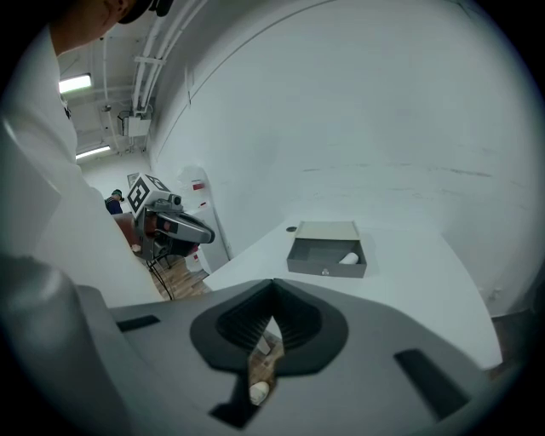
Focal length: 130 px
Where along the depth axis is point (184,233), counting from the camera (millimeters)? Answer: It's roughly 192 millimeters from the lens.
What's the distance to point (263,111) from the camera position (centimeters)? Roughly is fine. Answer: About 58 centimeters from the camera.
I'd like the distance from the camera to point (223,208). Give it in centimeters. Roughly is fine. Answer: I'd estimate 103 centimeters.
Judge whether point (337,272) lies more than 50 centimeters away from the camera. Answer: No.
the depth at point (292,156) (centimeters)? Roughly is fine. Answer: Around 60 centimeters.
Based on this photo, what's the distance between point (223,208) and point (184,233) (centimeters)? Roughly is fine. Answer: About 88 centimeters apart.
